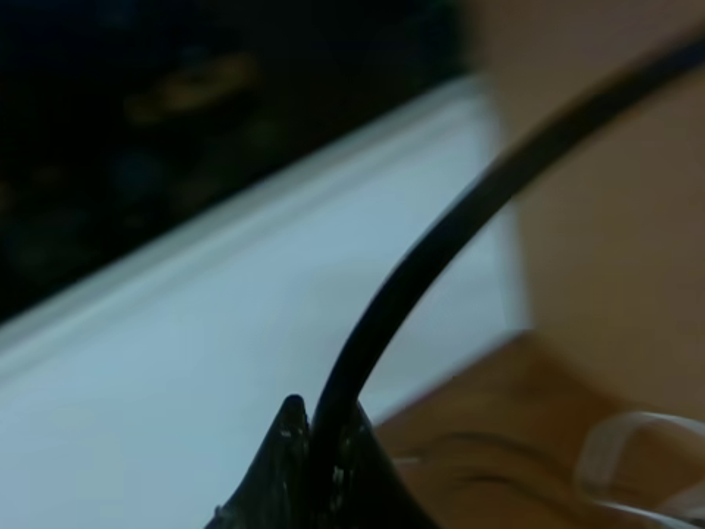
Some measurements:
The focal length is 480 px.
1. Where along the depth axis is pixel [482, 332], counting from the camera? Measure in m. Round it.
Around 0.74m.
2. Where along the depth axis is pixel [121, 319], counting from the camera? Measure in m. Round it.
Around 0.43m.
3. Where along the depth axis is pixel [315, 313], counting from the camera? Measure in m. Round it.
Around 0.55m.
4. Where along the depth axis is pixel [683, 451], counting from the camera? Measure in m. Round it.
Around 0.55m.
5. Where along the depth axis is pixel [619, 38], counting from the camera? Measure in m. Round it.
Around 0.35m.
6. Where along the depth axis is pixel [2, 347], counting from the camera? Measure in m. Round it.
Around 0.40m.
